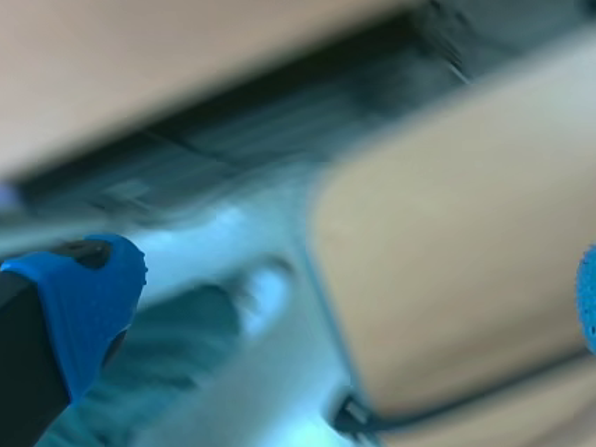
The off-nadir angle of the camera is 14 degrees.
